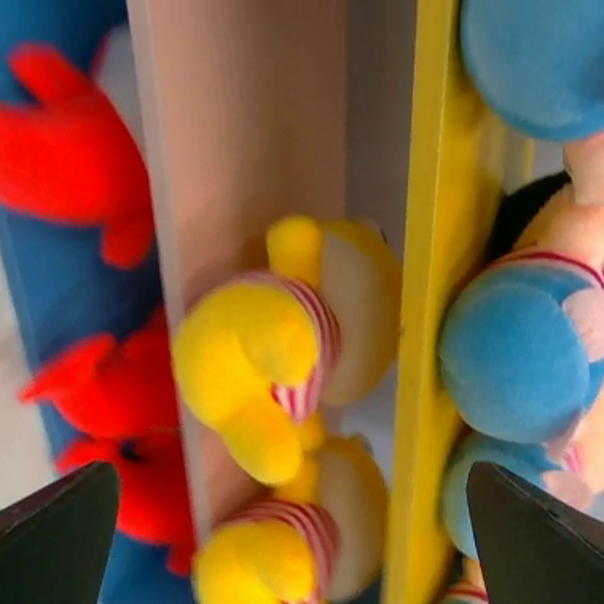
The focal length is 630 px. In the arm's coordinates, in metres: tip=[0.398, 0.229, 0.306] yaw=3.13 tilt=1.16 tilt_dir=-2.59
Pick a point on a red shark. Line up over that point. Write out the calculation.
Red shark: at (61, 161)
Spot straight below the gripper: left of the picture
Error right in the picture ~ 0.144 m
Error up in the picture ~ 0.066 m
Picture right, in the arm's axes = (cos(yaw), sin(yaw)) = (cos(3.13), sin(3.13)) = (-1.000, 0.012)
Picture up, in the arm's axes = (-sin(yaw), cos(yaw)) = (-0.012, -1.000)
Move = error right * picture right + error up * picture up = 0.144 * (-1.000, 0.012) + 0.066 * (-0.012, -1.000) = (-0.145, -0.064) m
Target = tip + move = (0.398, 0.229) + (-0.145, -0.064) = (0.253, 0.165) m
Length of the move = sqrt((-0.145)**2 + (-0.064)**2) = 0.158 m
Already lined up (within 0.02 m)? 0.158 >= 0.02, so no
